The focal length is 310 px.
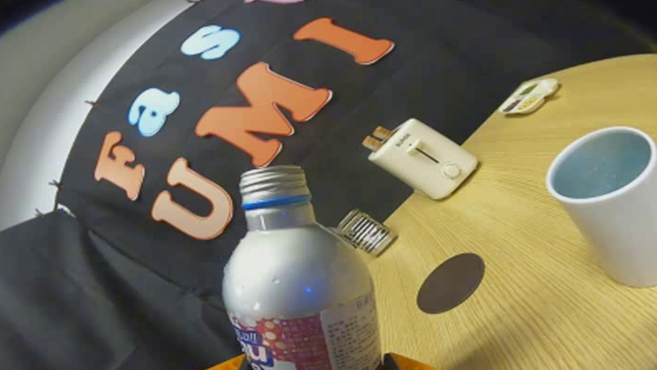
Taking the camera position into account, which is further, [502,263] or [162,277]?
[162,277]

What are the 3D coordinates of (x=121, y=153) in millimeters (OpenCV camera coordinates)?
(-832, -201, 1054)

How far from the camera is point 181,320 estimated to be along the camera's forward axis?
3.429 feet

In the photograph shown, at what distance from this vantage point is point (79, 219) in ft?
3.74

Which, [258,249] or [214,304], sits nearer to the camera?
[258,249]

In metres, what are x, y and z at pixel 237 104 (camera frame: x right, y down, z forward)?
(-0.284, -0.313, 0.937)

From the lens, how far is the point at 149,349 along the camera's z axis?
2.837 ft

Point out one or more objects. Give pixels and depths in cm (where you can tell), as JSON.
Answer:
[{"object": "cup", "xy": [624, 203]}, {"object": "table", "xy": [545, 324], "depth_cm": 17.6}, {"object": "coaster", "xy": [449, 282]}]

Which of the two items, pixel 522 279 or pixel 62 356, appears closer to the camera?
pixel 522 279

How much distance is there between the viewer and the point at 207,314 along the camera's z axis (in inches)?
43.71

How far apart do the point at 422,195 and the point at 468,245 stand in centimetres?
32.0

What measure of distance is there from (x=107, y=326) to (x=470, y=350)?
125.1 cm

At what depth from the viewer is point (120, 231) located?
44.39 inches

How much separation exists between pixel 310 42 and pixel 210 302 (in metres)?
1.22

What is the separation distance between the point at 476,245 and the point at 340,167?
621 mm

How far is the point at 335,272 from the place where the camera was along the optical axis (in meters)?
0.10

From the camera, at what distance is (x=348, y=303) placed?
10.2cm

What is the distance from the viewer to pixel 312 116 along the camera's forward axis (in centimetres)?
91.4
